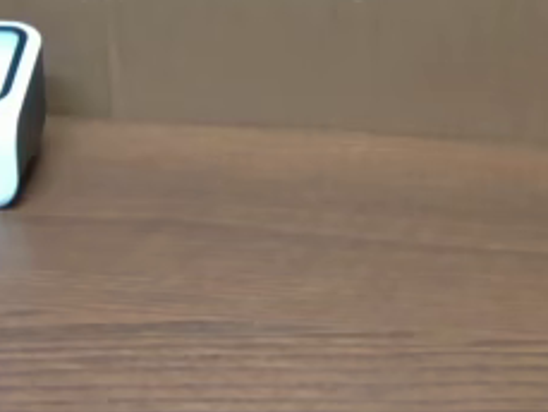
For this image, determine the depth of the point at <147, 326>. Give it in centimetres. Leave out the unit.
41.4

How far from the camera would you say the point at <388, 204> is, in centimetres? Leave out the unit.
53.6

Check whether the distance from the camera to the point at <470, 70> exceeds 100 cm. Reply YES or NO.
NO.

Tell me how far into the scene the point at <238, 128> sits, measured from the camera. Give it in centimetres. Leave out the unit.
64.7

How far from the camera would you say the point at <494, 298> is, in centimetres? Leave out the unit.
44.5

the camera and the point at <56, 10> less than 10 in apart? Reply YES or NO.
NO.

